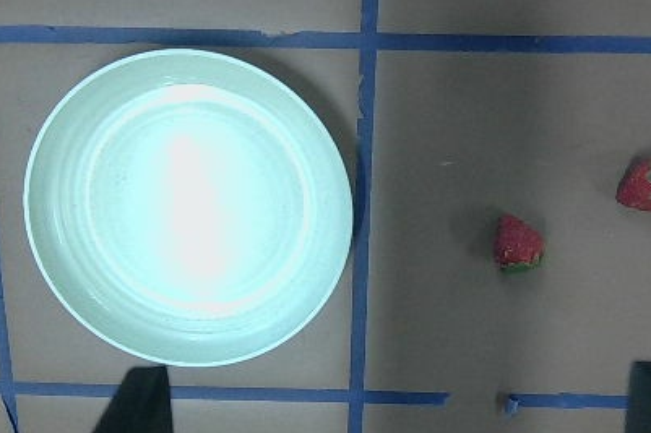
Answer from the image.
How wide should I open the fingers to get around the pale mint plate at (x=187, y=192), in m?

0.195 m.

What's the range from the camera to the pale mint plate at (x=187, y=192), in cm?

46.8 cm.

